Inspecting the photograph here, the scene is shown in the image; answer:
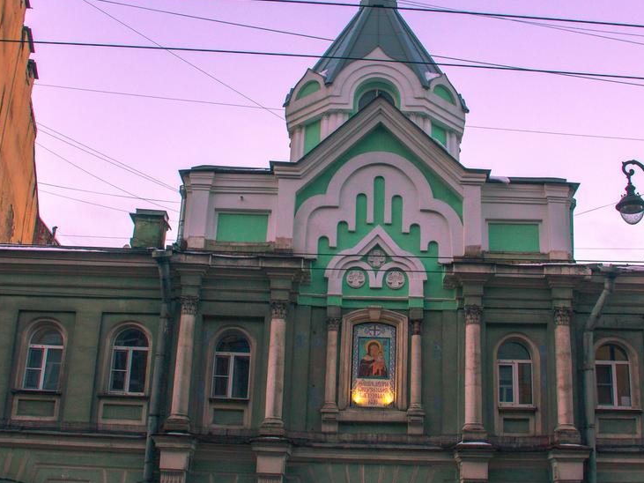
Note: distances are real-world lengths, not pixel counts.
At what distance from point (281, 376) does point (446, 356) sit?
376 centimetres

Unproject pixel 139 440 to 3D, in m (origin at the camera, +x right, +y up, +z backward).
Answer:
(-3.97, -4.33, -20.86)

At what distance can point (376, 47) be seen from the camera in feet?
86.8

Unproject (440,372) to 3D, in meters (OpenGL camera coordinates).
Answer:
(2.66, -2.95, -21.25)

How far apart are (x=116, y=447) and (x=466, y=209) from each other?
960cm

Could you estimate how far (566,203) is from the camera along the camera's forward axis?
22.4 m

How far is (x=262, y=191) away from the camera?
22819mm

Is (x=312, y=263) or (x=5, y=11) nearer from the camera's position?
(x=312, y=263)

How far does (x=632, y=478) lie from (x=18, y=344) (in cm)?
1408

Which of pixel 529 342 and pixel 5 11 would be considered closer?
pixel 529 342

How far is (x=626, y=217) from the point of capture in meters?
17.4

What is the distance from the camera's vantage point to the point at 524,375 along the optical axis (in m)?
21.5

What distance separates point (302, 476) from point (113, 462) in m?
4.15

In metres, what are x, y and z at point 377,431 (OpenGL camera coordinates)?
(1.23, -4.18, -20.83)

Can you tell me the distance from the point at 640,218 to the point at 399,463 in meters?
7.42

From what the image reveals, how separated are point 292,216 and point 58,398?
6.67 metres

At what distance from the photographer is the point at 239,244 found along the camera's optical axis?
2248 centimetres

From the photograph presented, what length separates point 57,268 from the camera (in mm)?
22248

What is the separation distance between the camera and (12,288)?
22.3 metres

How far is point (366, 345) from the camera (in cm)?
2159
